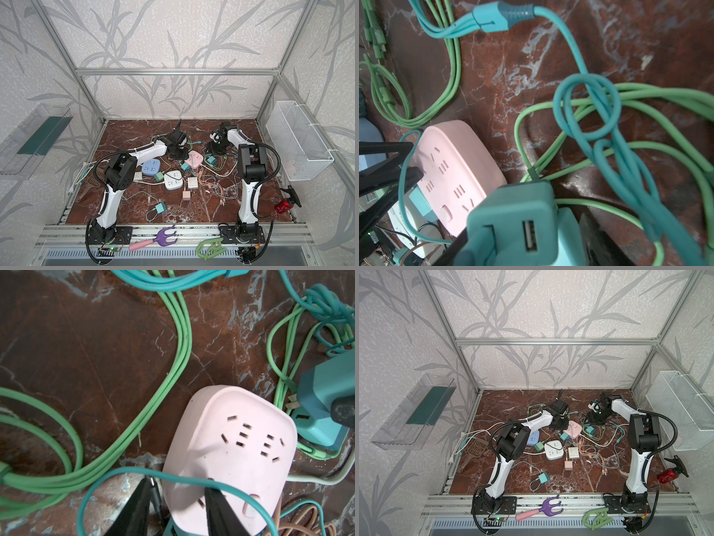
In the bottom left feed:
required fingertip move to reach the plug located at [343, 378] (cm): right by 11.0, then up by 5.7, then forward by 3.1
